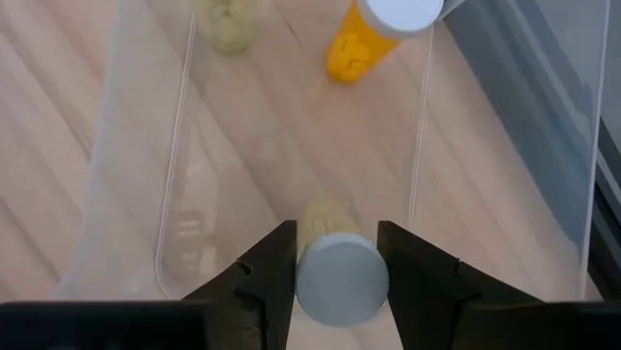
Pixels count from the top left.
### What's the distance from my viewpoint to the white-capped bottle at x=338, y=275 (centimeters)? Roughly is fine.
Depth: 9 cm.

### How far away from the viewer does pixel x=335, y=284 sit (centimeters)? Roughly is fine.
Approximately 9 cm.

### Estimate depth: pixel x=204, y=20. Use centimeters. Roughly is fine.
About 15 cm.

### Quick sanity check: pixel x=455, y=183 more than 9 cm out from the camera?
yes

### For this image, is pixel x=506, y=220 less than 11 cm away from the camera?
no

